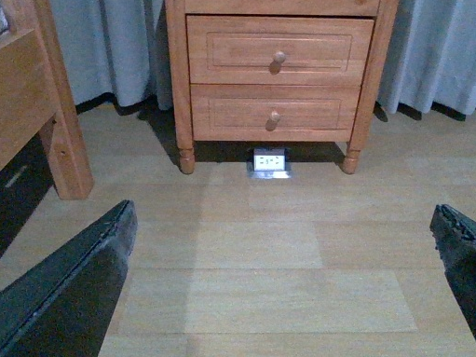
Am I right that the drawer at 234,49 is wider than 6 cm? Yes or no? yes
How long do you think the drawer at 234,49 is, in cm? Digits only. 37
